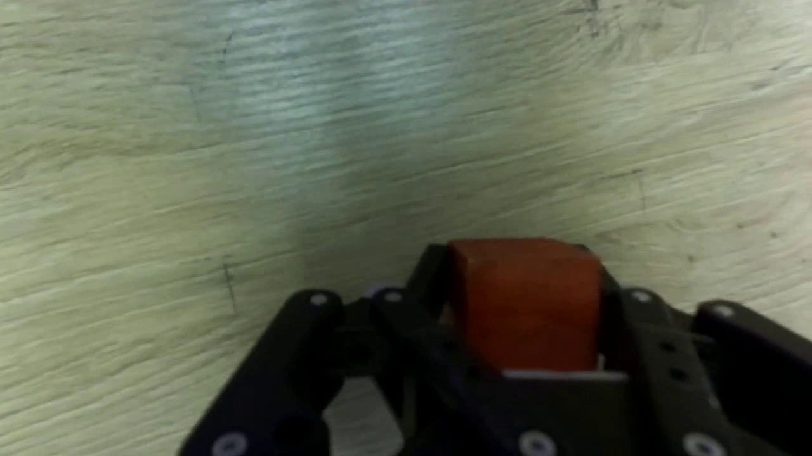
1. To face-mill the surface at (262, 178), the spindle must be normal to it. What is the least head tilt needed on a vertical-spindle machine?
0°
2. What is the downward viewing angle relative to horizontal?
82°
